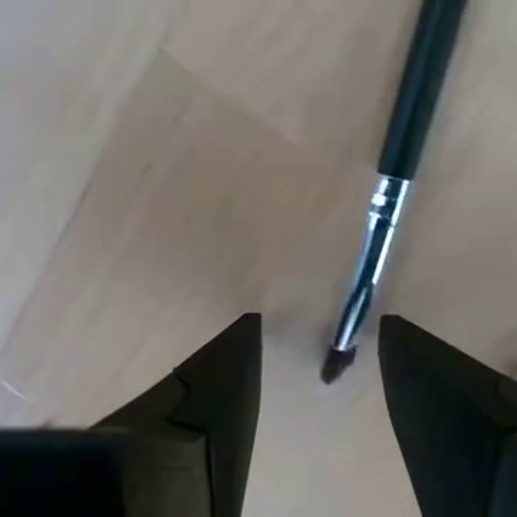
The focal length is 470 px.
When handing tools across in bottom-to-top image order, which of the dark-handled paintbrush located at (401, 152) or the dark handle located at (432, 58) passes over last?
the dark handle

Pulling the dark handle toward the side edge of the photo it's farthest from: right or left?
left

